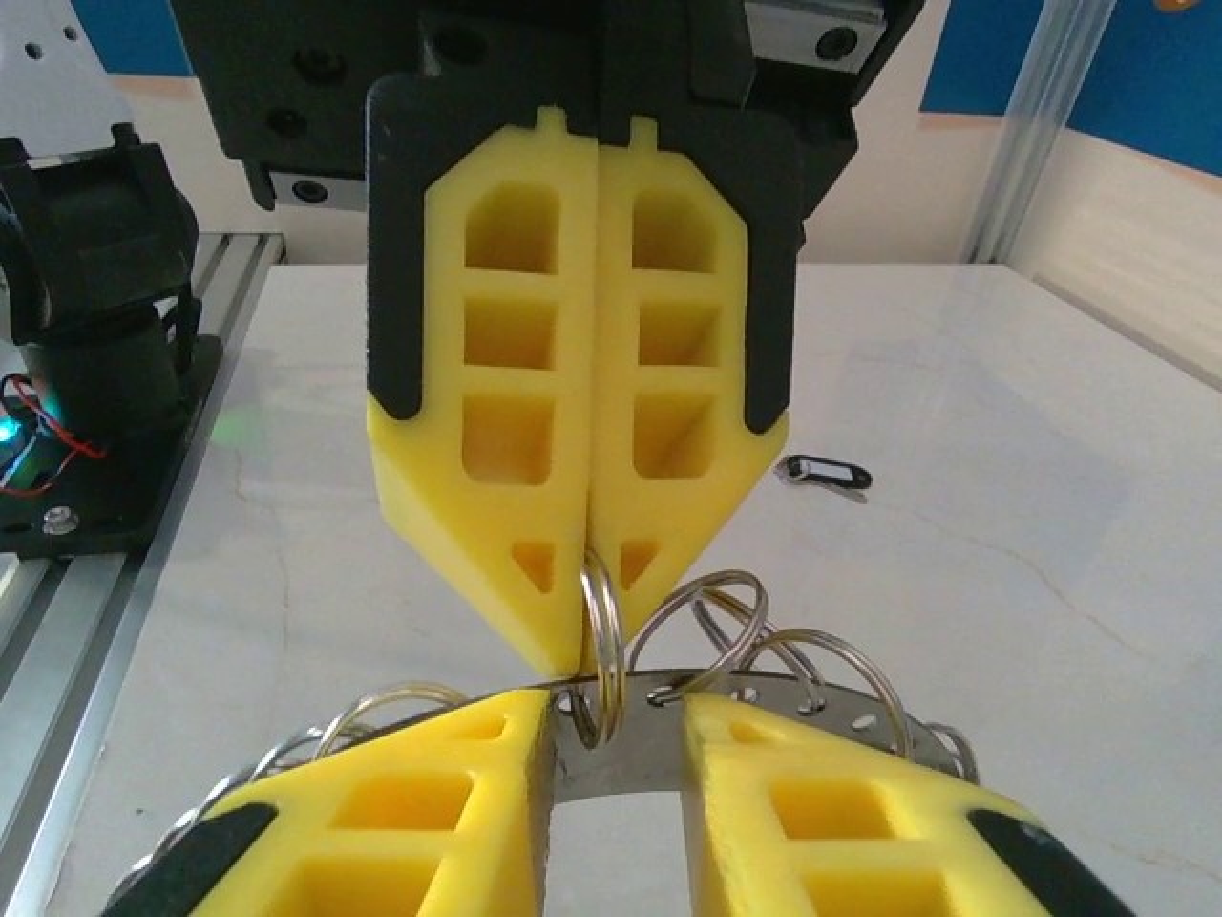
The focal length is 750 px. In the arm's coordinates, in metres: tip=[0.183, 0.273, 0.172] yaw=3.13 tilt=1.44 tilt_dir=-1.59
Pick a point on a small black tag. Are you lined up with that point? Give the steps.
Small black tag: pixel (825, 470)
Spot straight below the gripper: (616, 737)
Offset right in the picture ≈ 0.134 m
Offset up in the picture ≈ 0.292 m
Picture right, in the arm's axes = (cos(yaw), sin(yaw)) = (cos(3.13), sin(3.13)) = (-1.000, 0.012)
Picture up, in the arm's axes = (-sin(yaw), cos(yaw)) = (-0.012, -1.000)
Move = offset right × picture right + offset up × picture up = 0.134 × (-1.000, 0.012) + 0.292 × (-0.012, -1.000) = (-0.138, -0.290) m
New position = tip + move = (0.183, 0.273) + (-0.138, -0.290) = (0.045, -0.017) m
Length of the move = √((-0.138)² + (-0.290)²) = 0.321 m
Lined up (within 0.02 m)? 0.321 ≥ 0.02, so no
